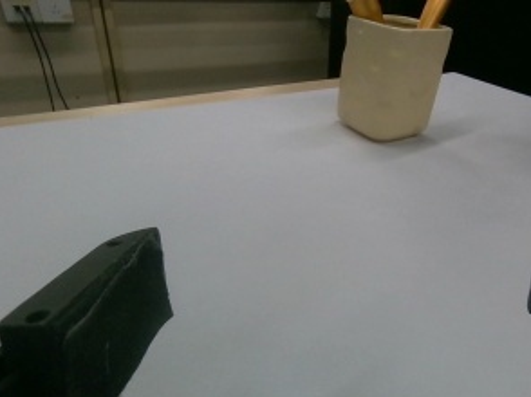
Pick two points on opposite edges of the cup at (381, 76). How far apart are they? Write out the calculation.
Actual size ≈ 9.6 cm
Edge pixels: (342, 71), (437, 85)
Size in pixels = √((437 − 342)² + (85 − 71)²) = 96 px
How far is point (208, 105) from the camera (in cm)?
45.1
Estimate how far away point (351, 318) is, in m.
0.205
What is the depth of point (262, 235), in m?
0.257
